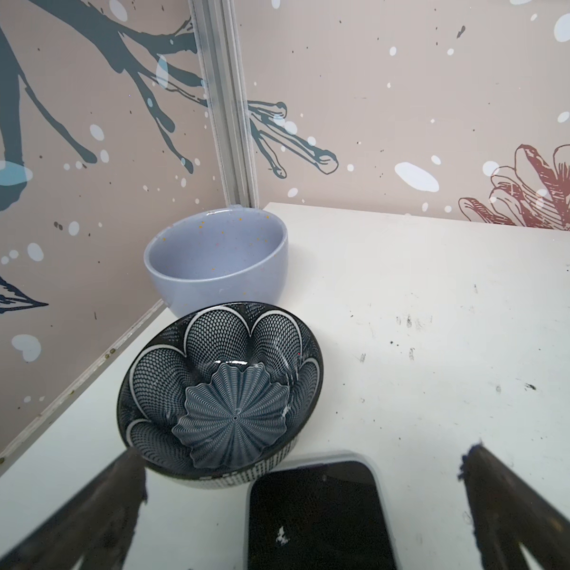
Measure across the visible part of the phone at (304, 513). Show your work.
Actual size ≈ 7.0 cm
Edges: (248, 513), (383, 513)
Size in the image = 383 - 248 = 135 px
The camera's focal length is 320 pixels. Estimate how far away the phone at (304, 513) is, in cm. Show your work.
Distance = focal length × actual size / size in the image = 320 × 7.0 / 135 = 16.6 cm
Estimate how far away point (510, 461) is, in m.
0.19
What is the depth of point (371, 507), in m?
0.17
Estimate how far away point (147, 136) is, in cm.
36.2
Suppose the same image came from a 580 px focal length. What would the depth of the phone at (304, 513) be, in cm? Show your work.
Distance = focal length × actual size / size in the image = 580 × 7.0 / 135 = 30.1 cm
